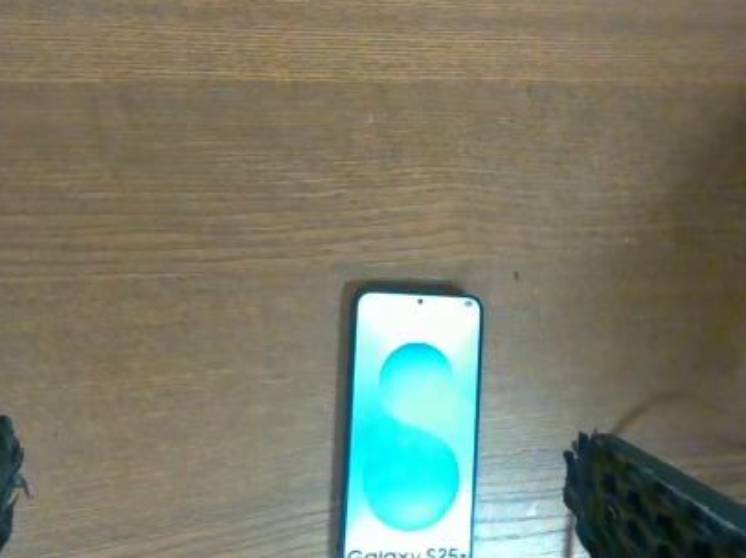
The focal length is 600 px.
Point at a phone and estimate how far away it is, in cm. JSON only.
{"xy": [412, 329], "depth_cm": 33.3}
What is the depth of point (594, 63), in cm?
37.9
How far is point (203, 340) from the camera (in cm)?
32.0
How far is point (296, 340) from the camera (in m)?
0.330
